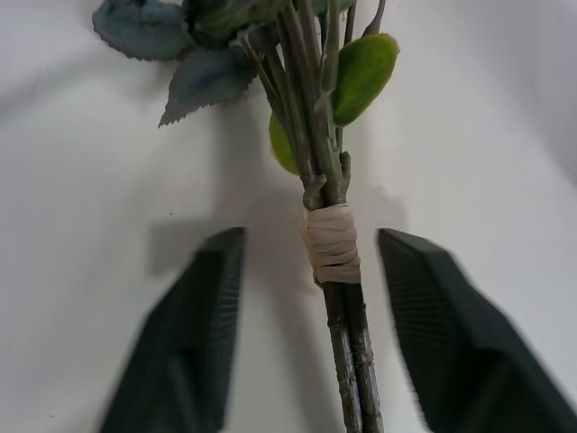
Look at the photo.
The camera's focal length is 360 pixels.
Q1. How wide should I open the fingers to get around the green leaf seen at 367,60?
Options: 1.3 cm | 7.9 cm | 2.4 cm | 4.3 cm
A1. 1.3 cm

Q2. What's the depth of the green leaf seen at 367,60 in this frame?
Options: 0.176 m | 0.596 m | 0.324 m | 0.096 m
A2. 0.096 m

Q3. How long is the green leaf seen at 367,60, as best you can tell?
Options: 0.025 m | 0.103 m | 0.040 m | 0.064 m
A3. 0.025 m

